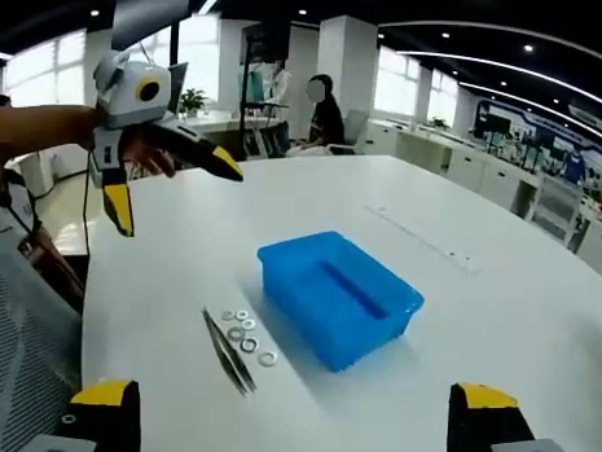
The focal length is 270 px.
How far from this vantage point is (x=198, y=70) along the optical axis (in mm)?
3583

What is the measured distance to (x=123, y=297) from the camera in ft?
0.97

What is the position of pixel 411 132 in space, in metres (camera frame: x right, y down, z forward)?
(1.280, -1.132, 2.925)

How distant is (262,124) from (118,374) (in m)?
2.46

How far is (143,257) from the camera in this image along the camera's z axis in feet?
1.25

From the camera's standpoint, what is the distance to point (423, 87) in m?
5.00

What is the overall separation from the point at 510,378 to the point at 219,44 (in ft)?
15.70

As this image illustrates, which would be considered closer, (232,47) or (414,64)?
(232,47)

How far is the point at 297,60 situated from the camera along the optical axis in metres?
4.15

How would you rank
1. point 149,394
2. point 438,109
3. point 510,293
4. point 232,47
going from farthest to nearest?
1. point 438,109
2. point 232,47
3. point 510,293
4. point 149,394

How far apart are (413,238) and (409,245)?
3.2cm

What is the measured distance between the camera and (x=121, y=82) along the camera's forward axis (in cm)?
19.8

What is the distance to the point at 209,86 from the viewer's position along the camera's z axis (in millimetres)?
3757

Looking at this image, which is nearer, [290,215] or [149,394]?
[149,394]

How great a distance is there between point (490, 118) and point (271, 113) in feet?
11.18

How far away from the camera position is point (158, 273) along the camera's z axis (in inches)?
13.67

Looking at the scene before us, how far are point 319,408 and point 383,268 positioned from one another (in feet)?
0.58

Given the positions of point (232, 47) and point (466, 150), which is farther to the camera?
point (232, 47)

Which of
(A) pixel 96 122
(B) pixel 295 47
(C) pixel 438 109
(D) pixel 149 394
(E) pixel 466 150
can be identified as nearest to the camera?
(D) pixel 149 394

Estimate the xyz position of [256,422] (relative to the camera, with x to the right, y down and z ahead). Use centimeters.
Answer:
(-3.7, 16.1, 18.1)

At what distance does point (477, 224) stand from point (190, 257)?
26.71 inches

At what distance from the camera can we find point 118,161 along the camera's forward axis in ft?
0.70

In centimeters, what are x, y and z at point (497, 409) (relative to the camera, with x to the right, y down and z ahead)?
(7.4, 6.4, 6.4)
